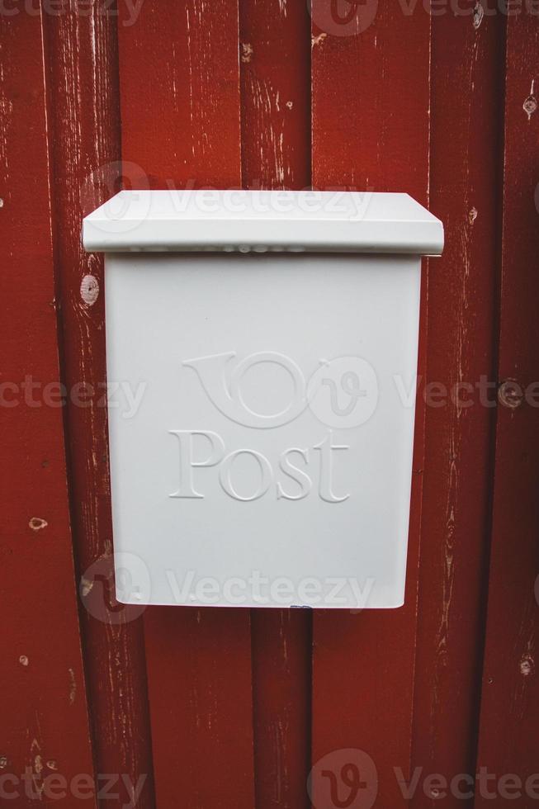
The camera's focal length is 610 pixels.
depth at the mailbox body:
52.7 centimetres
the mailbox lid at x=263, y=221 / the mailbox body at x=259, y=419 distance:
16.6 centimetres
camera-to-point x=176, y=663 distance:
69.0 centimetres
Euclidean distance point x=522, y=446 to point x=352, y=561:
25.8 centimetres
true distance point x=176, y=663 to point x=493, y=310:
53.1 centimetres
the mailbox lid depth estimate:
49.5 centimetres
